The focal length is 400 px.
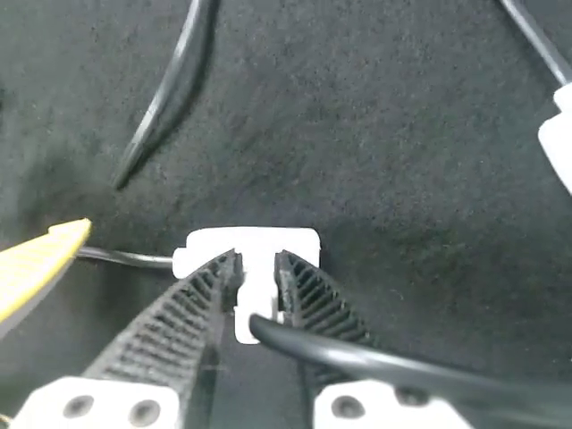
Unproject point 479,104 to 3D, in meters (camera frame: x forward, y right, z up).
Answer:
(0.152, 0.074, 0.039)

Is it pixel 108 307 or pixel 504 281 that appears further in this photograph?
pixel 108 307

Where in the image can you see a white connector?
(251, 242)

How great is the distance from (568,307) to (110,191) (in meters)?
0.190

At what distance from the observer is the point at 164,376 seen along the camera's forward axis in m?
0.082

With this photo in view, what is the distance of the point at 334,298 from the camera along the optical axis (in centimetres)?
10.6

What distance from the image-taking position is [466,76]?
152mm

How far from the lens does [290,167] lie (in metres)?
0.166

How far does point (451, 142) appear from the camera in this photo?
0.154 m

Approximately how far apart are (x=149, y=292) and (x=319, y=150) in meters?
0.097

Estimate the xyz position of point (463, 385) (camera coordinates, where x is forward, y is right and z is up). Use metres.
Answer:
(0.076, 0.034, -0.033)

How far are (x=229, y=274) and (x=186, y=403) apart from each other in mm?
44

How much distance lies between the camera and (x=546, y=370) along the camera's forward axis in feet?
0.499

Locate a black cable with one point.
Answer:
[375, 358]

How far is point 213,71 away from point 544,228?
0.468 feet

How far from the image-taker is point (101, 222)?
18.4cm

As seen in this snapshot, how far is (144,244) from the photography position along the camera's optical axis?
0.180 meters

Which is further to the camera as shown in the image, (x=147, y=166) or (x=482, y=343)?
(x=147, y=166)

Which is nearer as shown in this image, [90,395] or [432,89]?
[90,395]
